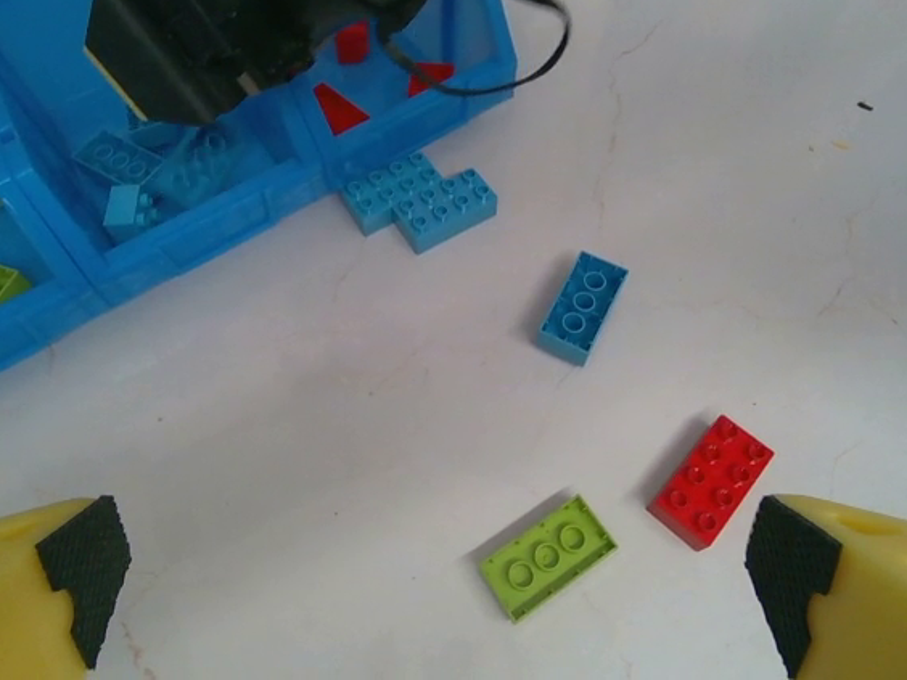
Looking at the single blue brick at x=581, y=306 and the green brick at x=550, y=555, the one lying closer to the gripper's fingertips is the green brick.
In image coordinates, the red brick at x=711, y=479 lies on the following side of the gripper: right.
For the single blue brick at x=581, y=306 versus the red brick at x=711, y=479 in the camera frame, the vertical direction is up.
